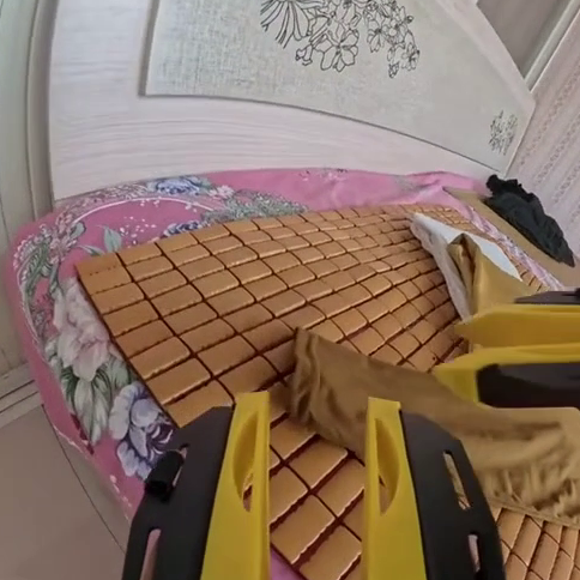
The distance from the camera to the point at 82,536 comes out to 44 cm.
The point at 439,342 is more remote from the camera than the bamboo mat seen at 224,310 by 5 cm.
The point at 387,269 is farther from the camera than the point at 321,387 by 17 cm.
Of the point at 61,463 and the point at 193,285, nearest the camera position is the point at 193,285.
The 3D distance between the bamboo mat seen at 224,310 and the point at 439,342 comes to 20 cm.
